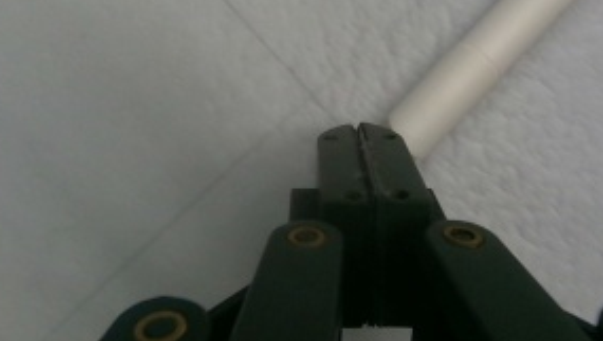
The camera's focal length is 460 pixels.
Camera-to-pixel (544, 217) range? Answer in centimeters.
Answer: 10.9 cm.
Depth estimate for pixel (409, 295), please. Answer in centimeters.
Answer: 7.9 cm.
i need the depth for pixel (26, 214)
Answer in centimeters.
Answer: 12.2 cm.
